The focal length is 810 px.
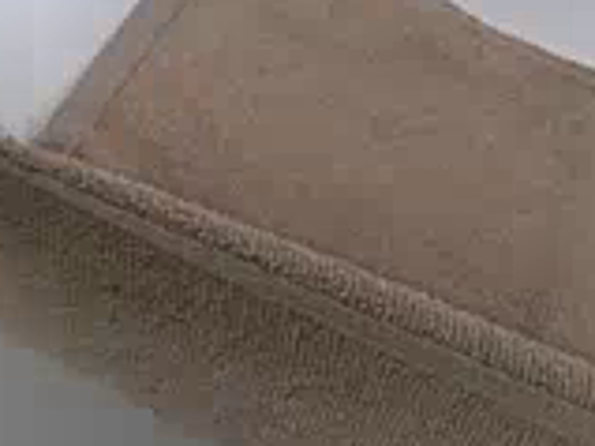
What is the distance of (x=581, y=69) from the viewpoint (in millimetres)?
373

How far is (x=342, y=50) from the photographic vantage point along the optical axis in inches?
13.27

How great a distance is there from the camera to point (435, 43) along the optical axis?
0.355 meters

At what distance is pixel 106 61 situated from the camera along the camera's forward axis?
12.07 inches

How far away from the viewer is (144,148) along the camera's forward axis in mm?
293

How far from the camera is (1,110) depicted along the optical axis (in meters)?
0.286

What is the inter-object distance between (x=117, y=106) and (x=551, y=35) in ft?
0.694

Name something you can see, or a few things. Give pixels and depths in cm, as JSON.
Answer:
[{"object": "towel", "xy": [409, 121], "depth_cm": 32.9}]

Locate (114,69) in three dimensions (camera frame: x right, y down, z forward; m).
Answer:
(-0.071, -0.059, 0.306)

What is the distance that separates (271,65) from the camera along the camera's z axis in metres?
0.324

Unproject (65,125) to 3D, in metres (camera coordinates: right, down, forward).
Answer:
(-0.085, -0.036, 0.289)

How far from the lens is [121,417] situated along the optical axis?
0.859 feet
